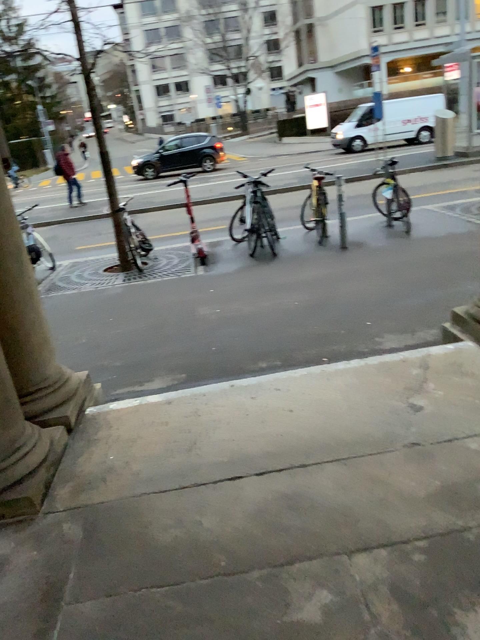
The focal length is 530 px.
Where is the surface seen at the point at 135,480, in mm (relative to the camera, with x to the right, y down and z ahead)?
(-467, 750, 2379)

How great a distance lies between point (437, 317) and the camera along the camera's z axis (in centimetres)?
425

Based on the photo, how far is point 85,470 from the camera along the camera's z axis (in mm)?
2510

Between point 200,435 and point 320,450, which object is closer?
point 320,450

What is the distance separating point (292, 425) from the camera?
2.62m

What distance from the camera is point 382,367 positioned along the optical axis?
3.07 metres

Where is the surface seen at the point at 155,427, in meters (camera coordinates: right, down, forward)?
(-0.44, 0.61, 2.81)

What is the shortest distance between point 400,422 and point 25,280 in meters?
2.04

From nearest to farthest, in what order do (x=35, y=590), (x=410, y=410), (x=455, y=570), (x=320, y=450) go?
(x=455, y=570) < (x=35, y=590) < (x=320, y=450) < (x=410, y=410)

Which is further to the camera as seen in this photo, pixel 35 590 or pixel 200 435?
pixel 200 435

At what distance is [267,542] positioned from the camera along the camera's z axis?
190cm

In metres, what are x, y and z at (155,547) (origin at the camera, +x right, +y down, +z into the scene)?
(-0.31, 0.87, 1.96)

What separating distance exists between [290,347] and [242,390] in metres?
1.10

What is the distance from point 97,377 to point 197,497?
6.58 feet

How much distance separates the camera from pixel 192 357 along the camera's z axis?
163 inches

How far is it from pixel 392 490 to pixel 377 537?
262 mm

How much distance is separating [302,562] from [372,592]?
25 cm

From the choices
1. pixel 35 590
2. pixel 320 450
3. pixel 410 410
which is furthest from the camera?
pixel 410 410

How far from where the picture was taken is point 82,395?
10.3ft

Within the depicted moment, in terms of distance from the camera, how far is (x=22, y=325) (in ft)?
9.25

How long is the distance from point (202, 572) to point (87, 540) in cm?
52

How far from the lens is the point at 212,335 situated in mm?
4547
